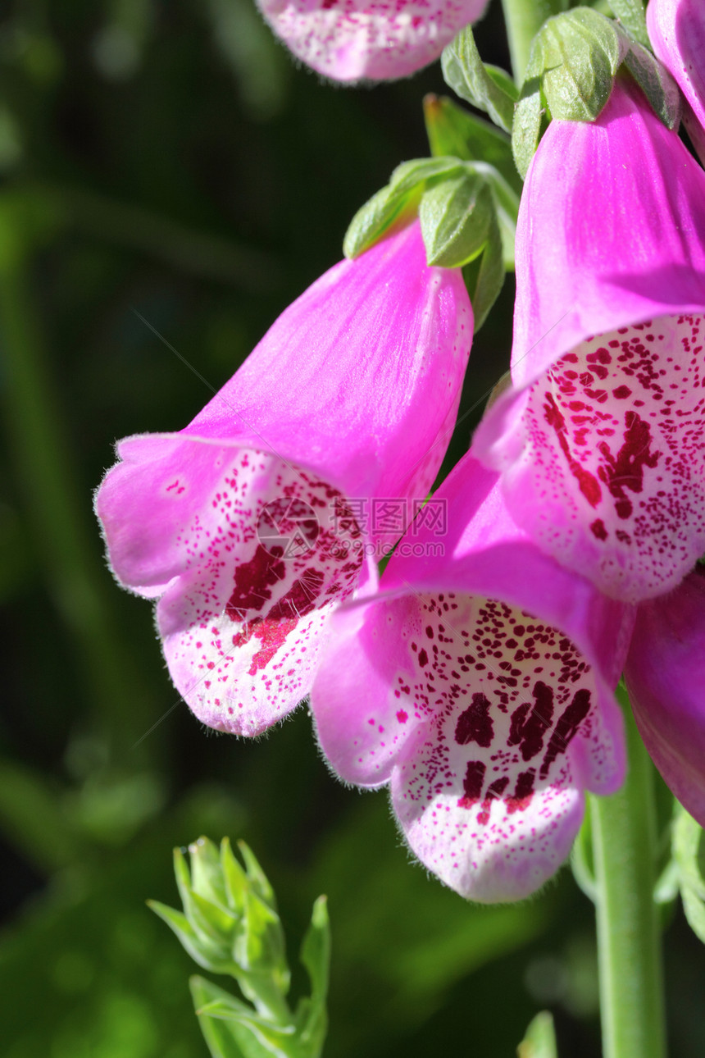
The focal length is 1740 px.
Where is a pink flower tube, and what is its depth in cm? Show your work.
Pixel: (291, 481)
Edges: (172, 675), (422, 243)
Size in the image = sqrt((422 - 172)^2 + (675 - 243)^2) = 499 px
Real size: about 4.3 cm
Distance from the camera = focal length * real size / size in the image = 1740 * 4.3 / 499 = 15.0 cm
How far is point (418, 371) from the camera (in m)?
0.15
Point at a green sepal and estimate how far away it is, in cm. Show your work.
Pixel: (485, 275)
Edges: (475, 332), (493, 214)
Size in the image = sqrt((493 - 475)^2 + (332 - 214)^2) = 119 px
Real size: about 1.1 cm
Distance from the camera = focal length * real size / size in the image = 1740 * 1.1 / 119 = 16.1 cm
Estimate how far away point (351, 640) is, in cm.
13.7
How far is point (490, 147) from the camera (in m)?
0.16
